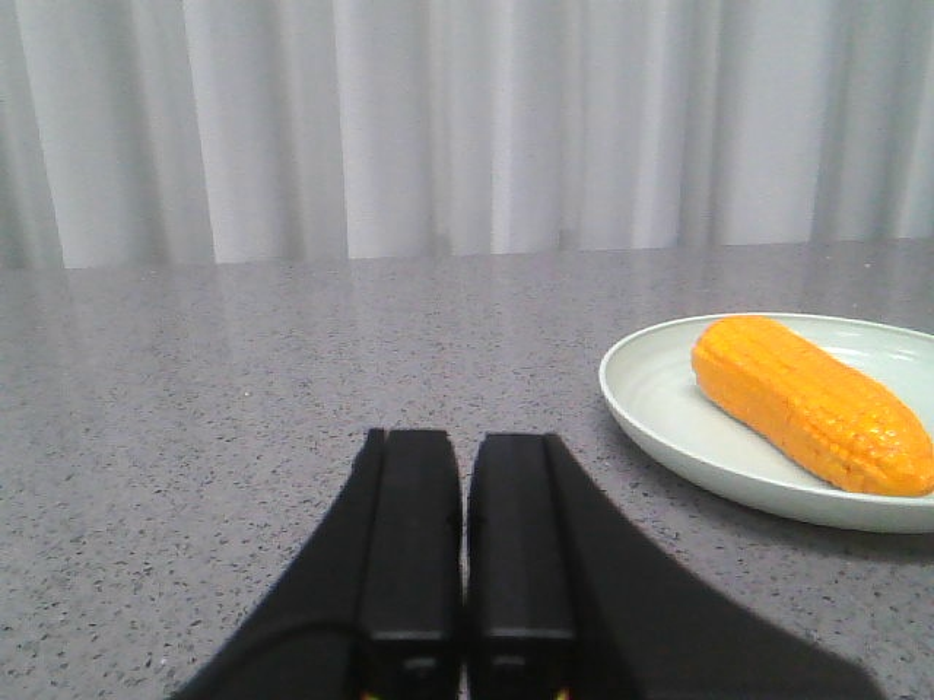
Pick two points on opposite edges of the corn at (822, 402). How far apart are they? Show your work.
True size: about 4.6 cm
Edge pixels: (789, 457), (845, 365)
Size in pixels = sqrt((845 - 789)^2 + (457 - 365)^2) = 108 px
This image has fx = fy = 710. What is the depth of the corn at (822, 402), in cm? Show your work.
Distance from the camera = focal length * true size / size in pixels = 710 * 4.6 / 108 = 30.2 cm
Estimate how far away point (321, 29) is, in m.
0.664
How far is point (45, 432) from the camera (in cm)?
38.2
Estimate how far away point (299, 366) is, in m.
0.454
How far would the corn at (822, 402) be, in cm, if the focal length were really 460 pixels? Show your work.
Distance from the camera = focal length * true size / size in pixels = 460 * 4.6 / 108 = 19.6 cm
